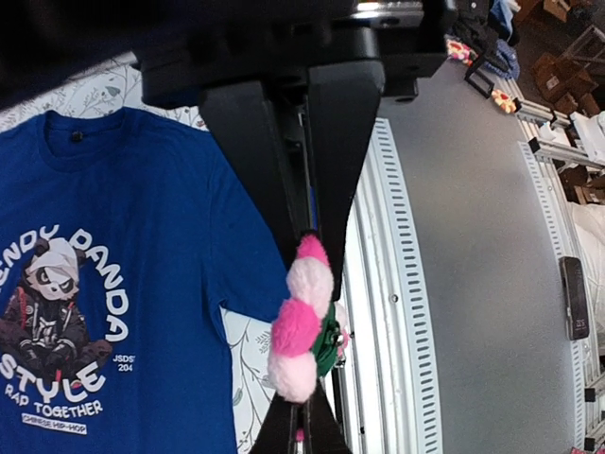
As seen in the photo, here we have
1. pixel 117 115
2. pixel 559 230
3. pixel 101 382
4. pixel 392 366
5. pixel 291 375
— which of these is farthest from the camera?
pixel 559 230

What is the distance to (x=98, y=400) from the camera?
0.895 feet

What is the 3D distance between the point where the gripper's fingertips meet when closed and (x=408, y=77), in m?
0.115

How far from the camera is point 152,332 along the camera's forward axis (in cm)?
31.5

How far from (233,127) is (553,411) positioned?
0.651 m

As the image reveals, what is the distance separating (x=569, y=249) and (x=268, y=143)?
2.297 feet

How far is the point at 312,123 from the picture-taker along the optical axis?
0.081m

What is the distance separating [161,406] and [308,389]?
1.008ft

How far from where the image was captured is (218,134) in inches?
3.40

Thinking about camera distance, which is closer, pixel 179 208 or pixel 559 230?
pixel 179 208

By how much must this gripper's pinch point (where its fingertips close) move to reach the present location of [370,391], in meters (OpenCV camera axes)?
(0.083, 0.148, 0.249)

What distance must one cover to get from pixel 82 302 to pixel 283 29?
1.208 ft

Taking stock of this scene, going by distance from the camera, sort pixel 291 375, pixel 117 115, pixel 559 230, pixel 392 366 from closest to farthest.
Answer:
1. pixel 291 375
2. pixel 392 366
3. pixel 117 115
4. pixel 559 230

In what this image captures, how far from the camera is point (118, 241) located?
34.0 centimetres

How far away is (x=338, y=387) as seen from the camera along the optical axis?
13.31 inches

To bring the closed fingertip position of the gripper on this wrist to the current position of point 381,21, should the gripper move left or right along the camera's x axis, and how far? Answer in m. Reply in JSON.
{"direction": "right", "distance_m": 0.022}

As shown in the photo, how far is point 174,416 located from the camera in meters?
0.288

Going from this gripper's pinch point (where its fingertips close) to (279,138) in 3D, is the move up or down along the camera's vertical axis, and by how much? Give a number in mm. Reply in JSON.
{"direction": "up", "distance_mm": 76}

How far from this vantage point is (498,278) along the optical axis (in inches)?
17.09

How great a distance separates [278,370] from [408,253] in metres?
0.373

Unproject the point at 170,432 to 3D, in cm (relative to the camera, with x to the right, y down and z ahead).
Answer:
(-14.0, 22.9, 28.0)

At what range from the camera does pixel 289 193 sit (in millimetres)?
96

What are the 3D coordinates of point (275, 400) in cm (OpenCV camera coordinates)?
(-0.6, 4.6, 7.5)

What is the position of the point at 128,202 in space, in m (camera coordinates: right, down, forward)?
(-0.210, -0.023, 0.356)

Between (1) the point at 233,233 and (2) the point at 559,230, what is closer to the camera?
(1) the point at 233,233

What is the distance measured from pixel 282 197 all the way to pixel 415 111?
50.1cm
